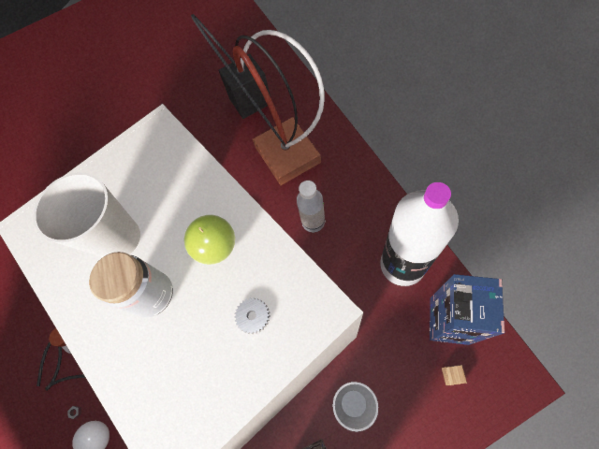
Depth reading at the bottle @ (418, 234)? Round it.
About 54 centimeters
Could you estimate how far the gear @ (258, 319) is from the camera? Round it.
About 49 centimeters
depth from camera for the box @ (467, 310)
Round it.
About 57 centimeters
